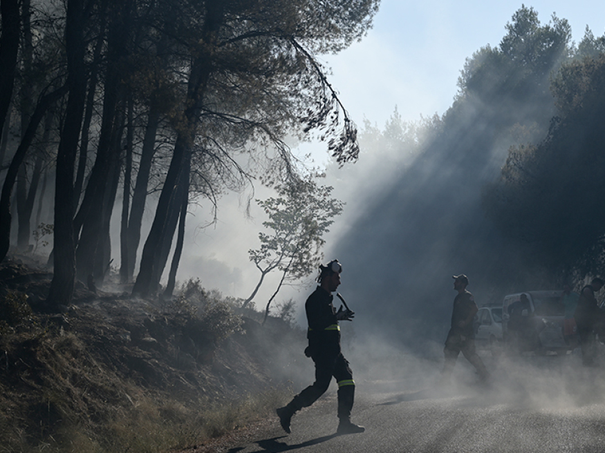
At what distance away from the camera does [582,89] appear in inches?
1091

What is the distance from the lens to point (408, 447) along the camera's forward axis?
19.5 feet

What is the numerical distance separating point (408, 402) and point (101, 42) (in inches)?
321

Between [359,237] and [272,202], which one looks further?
[359,237]

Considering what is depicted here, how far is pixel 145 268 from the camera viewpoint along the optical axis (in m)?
15.0

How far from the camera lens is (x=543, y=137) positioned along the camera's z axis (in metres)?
35.6

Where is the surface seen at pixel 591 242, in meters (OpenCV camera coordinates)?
(11.59, 0.65, 25.41)

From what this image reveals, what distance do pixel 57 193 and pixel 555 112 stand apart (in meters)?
38.9

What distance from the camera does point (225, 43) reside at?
11801mm

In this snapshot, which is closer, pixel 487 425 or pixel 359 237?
pixel 487 425

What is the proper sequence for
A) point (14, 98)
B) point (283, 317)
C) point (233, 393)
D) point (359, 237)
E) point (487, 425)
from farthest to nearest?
point (359, 237), point (283, 317), point (14, 98), point (233, 393), point (487, 425)

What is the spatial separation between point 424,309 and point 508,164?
15.9 metres

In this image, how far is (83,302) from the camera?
12.1 m

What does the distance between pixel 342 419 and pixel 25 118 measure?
1498 cm

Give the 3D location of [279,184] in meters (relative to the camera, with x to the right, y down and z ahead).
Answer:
(-0.54, -1.00, 15.20)

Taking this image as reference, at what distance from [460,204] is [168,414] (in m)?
38.9

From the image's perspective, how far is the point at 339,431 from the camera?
7014 millimetres

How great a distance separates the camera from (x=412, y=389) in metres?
11.9

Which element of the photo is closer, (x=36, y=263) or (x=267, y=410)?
(x=267, y=410)

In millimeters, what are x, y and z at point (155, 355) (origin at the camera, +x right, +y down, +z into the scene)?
(-2375, 2094, 10456)

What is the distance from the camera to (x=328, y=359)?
7041 millimetres

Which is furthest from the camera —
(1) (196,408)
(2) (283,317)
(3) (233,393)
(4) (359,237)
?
(4) (359,237)

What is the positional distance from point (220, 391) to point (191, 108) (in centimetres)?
526
